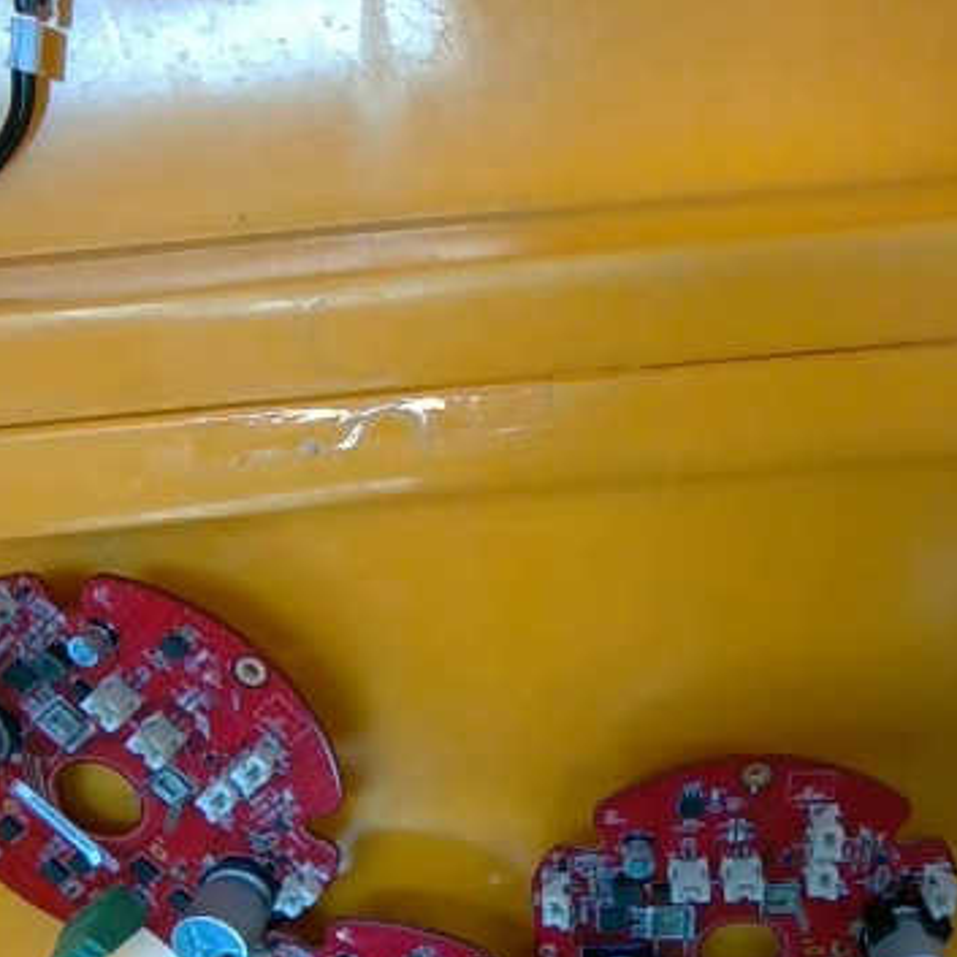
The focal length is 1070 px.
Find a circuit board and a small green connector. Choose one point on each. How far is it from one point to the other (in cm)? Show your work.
Circuit board: pixel (660, 879), depth ≈ 22.9 cm
Small green connector: pixel (109, 920), depth ≈ 22.6 cm
Offset across the image ≈ 11.8 cm
Depth offset = 22.9 - 22.6 = 0.3 cm
Straight-line distance = √(offset across the image² + depth offset²) = √(11.8² + 0.3²) = 11.8 cm
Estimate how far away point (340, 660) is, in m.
0.22
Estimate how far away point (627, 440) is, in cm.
14.4
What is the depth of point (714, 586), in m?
0.22
